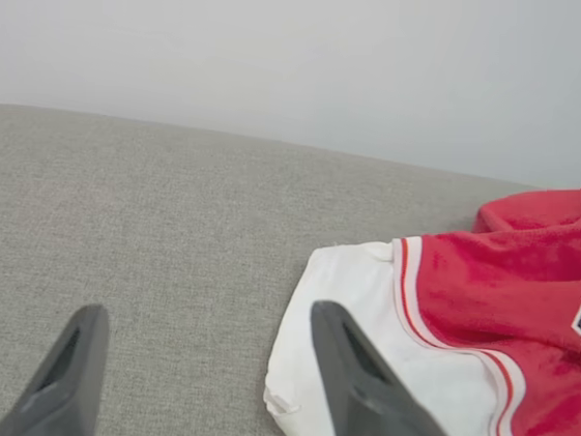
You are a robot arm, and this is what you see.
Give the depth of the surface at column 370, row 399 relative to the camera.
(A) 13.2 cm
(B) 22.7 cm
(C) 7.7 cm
C
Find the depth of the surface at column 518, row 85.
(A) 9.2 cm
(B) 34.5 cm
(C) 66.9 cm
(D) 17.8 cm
C
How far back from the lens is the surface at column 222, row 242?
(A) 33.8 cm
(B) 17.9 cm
A
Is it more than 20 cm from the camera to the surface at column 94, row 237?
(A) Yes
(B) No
A
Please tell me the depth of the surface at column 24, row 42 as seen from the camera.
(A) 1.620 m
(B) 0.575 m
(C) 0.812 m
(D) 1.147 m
B
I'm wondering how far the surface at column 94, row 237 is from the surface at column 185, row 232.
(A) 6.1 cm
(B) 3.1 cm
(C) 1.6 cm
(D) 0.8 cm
A
